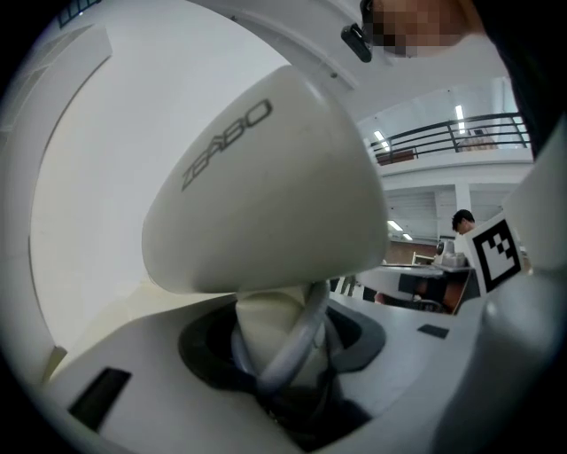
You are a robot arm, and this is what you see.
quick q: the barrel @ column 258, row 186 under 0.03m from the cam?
no

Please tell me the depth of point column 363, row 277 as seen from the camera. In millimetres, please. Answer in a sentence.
Relative to the camera, point column 363, row 277 sits at a depth of 150mm.

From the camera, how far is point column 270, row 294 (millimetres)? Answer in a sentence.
Measured from the camera, point column 270, row 294 is 66mm away.

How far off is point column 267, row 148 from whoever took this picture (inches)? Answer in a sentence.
Relative to the camera, point column 267, row 148 sits at a depth of 1.7in.

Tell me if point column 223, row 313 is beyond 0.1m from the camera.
no

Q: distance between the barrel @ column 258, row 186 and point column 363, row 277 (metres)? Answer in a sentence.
A straight line from the barrel @ column 258, row 186 to point column 363, row 277 would be 0.173m long.

